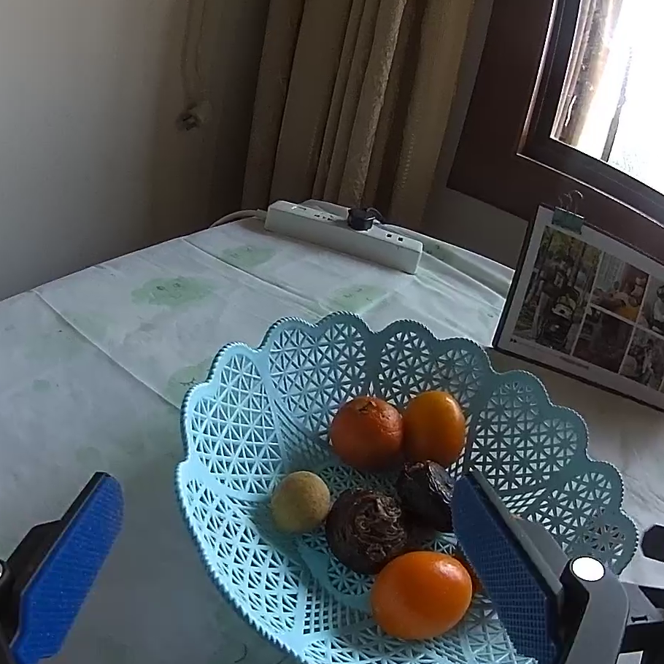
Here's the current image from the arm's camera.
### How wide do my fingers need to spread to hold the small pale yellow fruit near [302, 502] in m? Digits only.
0.025

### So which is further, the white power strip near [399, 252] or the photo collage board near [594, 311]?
white power strip

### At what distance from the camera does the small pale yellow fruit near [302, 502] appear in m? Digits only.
0.183

